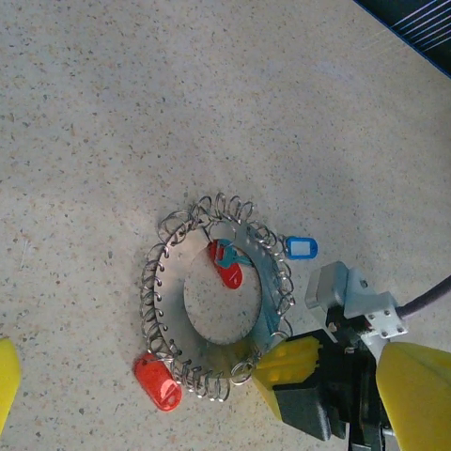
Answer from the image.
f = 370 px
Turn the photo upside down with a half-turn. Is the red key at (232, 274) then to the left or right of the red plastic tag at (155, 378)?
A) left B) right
A)
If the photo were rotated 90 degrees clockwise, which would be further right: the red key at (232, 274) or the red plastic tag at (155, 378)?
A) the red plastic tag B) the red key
B)
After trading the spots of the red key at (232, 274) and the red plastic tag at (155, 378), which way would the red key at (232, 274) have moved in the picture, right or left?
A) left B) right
A)
